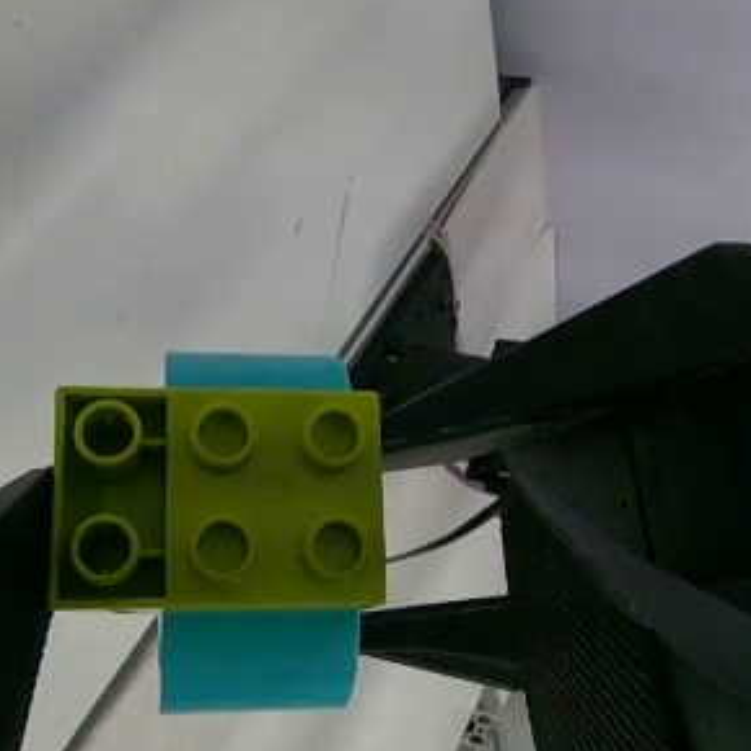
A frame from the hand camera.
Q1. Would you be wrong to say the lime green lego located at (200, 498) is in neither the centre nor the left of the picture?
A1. yes

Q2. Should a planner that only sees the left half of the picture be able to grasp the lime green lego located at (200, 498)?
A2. yes

